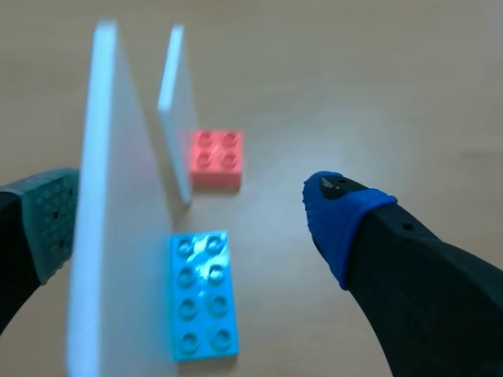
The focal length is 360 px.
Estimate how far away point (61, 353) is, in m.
0.203
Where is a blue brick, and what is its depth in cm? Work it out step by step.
Position in the image: (204, 296)
Edges: (196, 232), (206, 358)
Span in the image = √((206 - 196)² + (358 - 232)²) = 126 px
True span ≈ 6.4 cm
Distance from the camera = focal length × true span / span in the image = 360 × 6.4 / 126 = 18.3 cm
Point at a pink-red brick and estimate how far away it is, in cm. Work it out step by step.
Position in the image: (216, 158)
Edges: (215, 189), (218, 130)
Span in the image = √((218 - 215)² + (189 - 130)²) = 59 px
True span ≈ 4.0 cm
Distance from the camera = focal length × true span / span in the image = 360 × 4.0 / 59 = 24.4 cm
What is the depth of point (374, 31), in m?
0.334
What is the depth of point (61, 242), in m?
0.113
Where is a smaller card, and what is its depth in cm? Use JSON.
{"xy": [174, 108], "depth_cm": 17.0}
